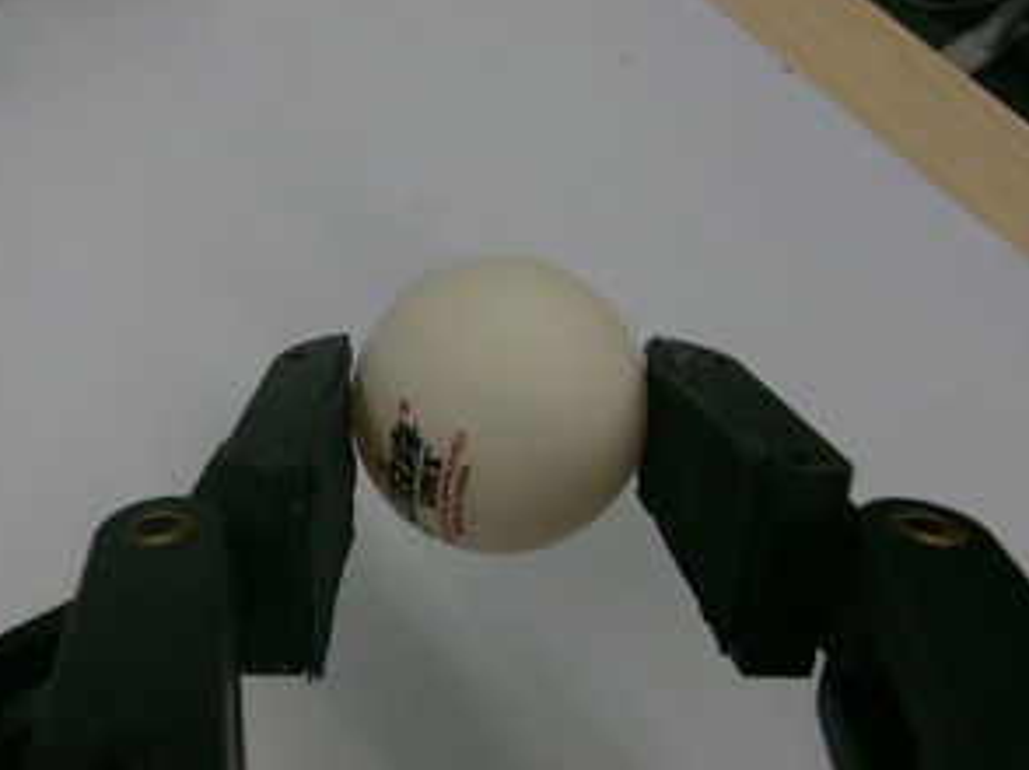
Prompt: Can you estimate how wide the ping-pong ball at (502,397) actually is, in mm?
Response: 35 mm

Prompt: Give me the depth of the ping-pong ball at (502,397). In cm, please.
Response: 8 cm

